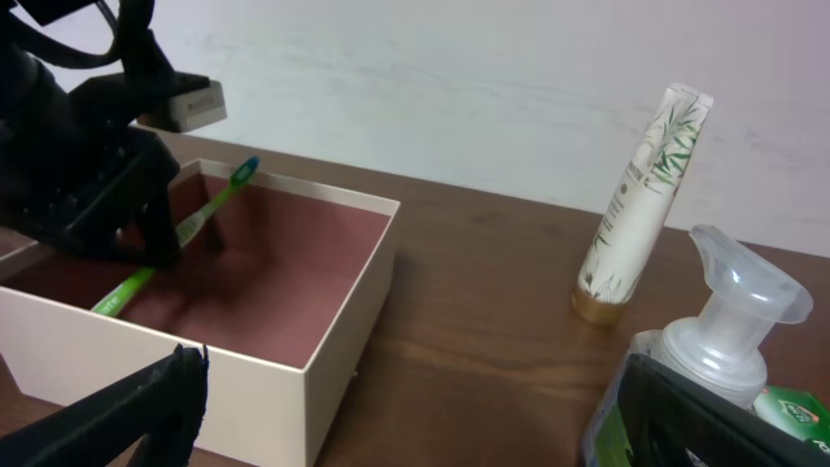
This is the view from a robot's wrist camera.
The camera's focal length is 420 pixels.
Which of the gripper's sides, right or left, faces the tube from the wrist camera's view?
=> right
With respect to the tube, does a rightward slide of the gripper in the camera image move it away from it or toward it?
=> toward it
